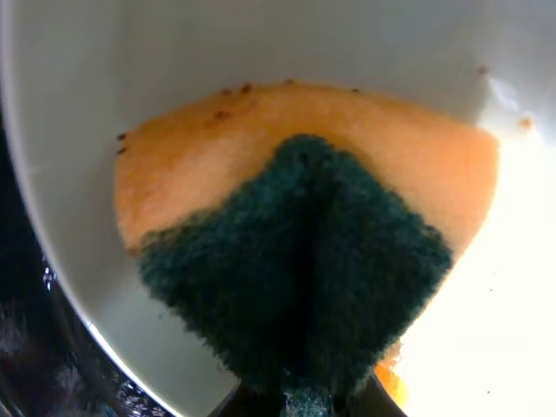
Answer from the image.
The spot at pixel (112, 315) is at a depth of 4 in.
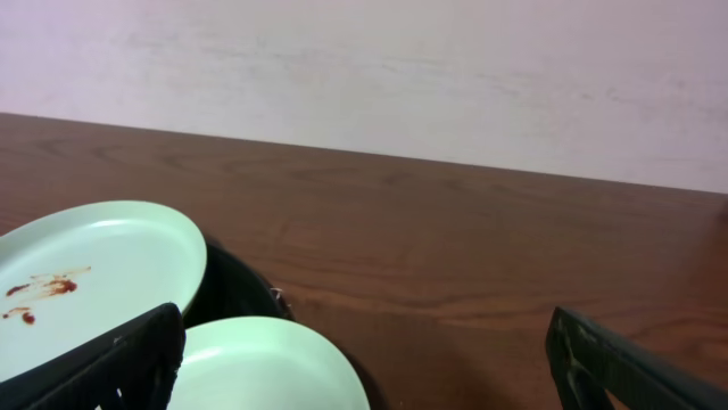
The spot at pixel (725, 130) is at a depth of 21 in.
